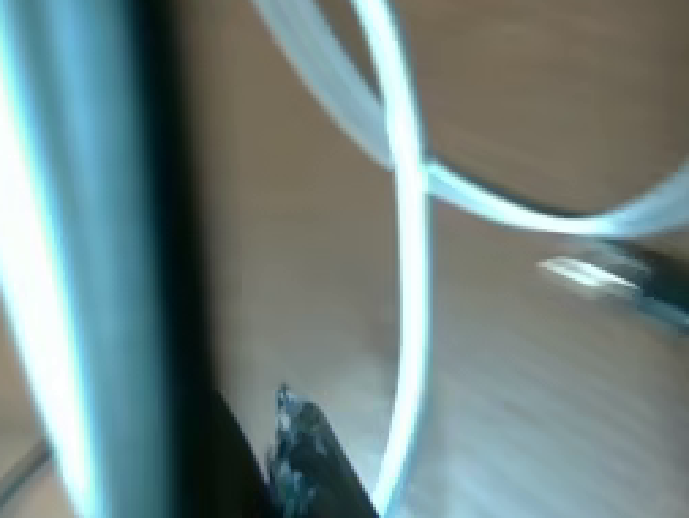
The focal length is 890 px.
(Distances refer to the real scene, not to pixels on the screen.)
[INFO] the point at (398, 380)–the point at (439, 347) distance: 1.2 cm
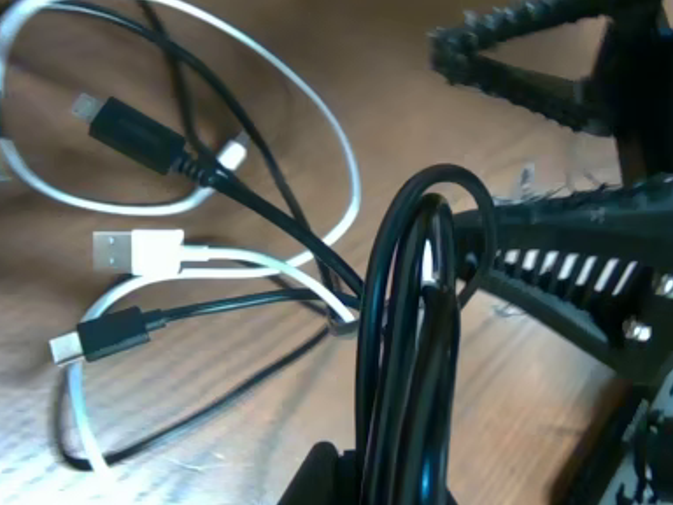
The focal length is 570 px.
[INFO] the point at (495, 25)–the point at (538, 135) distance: 22.1 cm
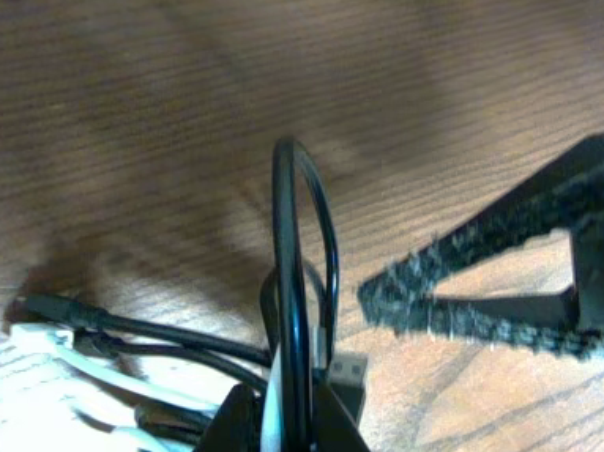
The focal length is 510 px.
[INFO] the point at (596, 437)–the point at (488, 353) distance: 9.2 cm
